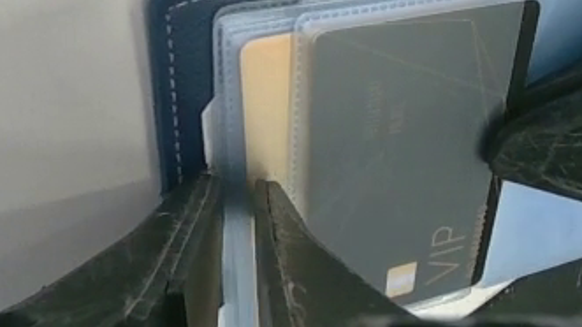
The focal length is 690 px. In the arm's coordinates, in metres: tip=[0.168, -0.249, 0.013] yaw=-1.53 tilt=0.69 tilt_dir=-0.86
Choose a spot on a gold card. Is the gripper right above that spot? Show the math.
Gold card: at (268, 97)
Where the gripper would land: (228, 183)
Error right in the image ≈ 0.009 m
Error up in the image ≈ 0.020 m
Image right, in the arm's axes = (cos(yaw), sin(yaw)) = (cos(-1.53), sin(-1.53)) = (0.041, -0.999)
Image up, in the arm's axes = (-sin(yaw), cos(yaw)) = (0.999, 0.041)
Move = error right · image right + error up · image up = 0.009 · (0.041, -0.999) + 0.020 · (0.999, 0.041) = (0.020, -0.008) m
Goal = tip + move = (0.168, -0.249) + (0.020, -0.008) = (0.188, -0.257) m
Distance to move = √(0.020² + (-0.008)²) = 0.022 m
Lined up (within 0.02 m)? 0.022 ≥ 0.02, so no
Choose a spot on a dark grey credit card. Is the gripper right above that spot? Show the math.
Dark grey credit card: at (414, 132)
Where the gripper would land: (228, 183)
Error right in the image ≈ 0.044 m
Error up in the image ≈ 0.004 m
Image right, in the arm's axes = (cos(yaw), sin(yaw)) = (cos(-1.53), sin(-1.53)) = (0.041, -0.999)
Image up, in the arm's axes = (-sin(yaw), cos(yaw)) = (0.999, 0.041)
Move = error right · image right + error up · image up = 0.044 · (0.041, -0.999) + 0.004 · (0.999, 0.041) = (0.006, -0.044) m
Goal = tip + move = (0.168, -0.249) + (0.006, -0.044) = (0.174, -0.293) m
Distance to move = √(0.006² + (-0.044)²) = 0.044 m
Lined up (within 0.02 m)? 0.044 ≥ 0.02, so no
